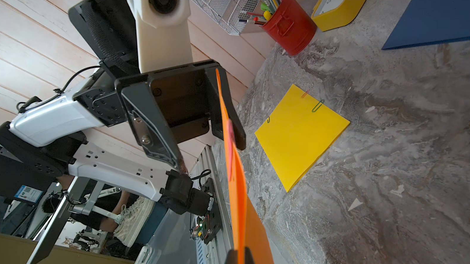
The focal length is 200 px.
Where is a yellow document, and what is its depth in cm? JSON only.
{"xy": [301, 128], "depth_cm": 39.7}
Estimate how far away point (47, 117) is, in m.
0.31
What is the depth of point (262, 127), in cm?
52.4
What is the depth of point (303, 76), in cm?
46.5
